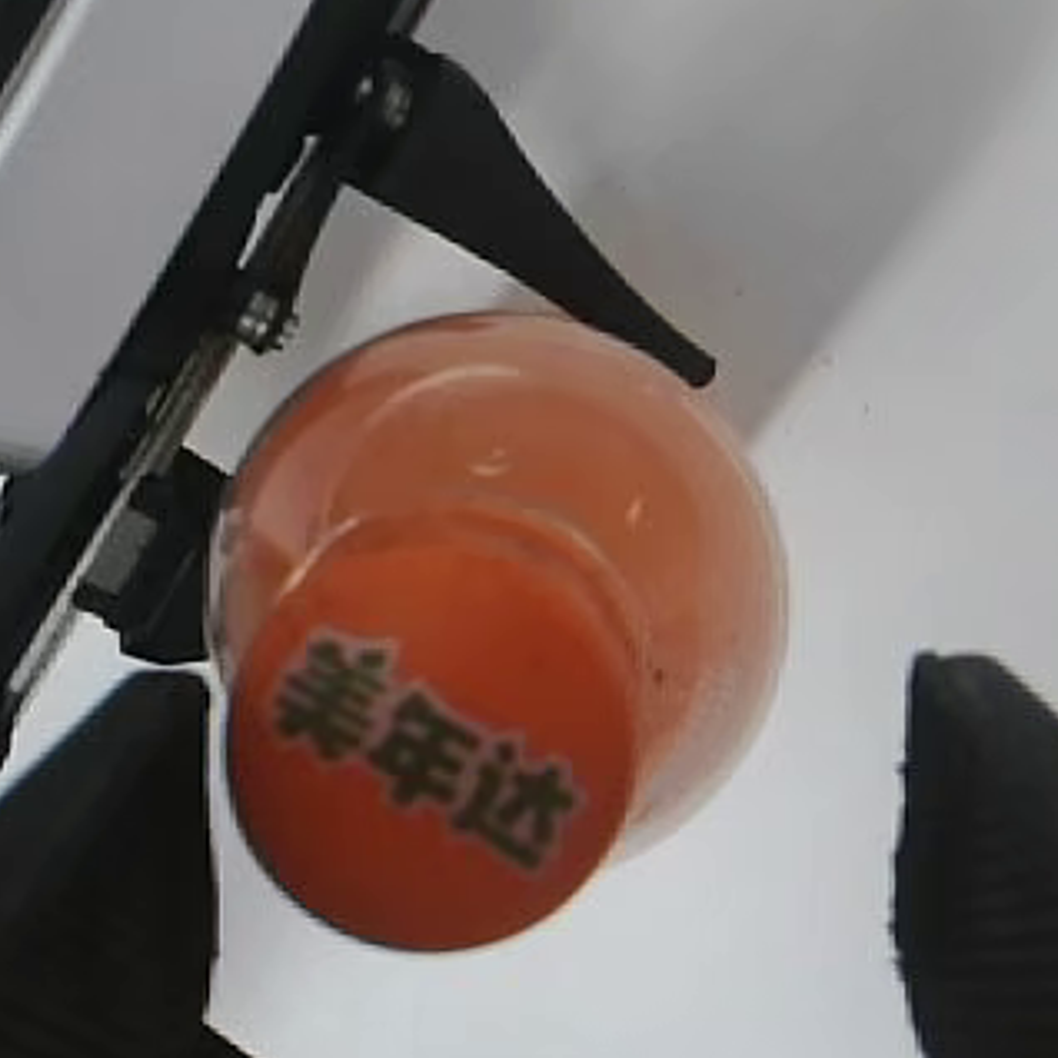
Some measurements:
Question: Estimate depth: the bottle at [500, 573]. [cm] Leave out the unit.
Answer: 10.8

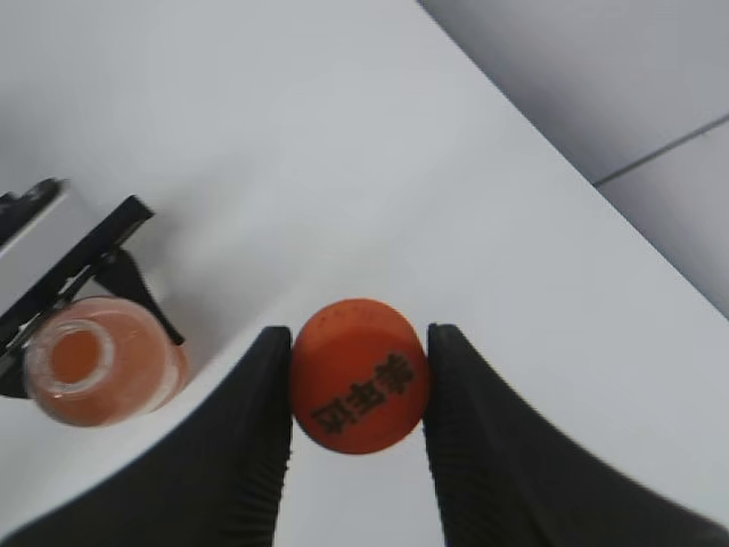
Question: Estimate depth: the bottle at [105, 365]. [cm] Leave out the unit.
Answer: 21.7

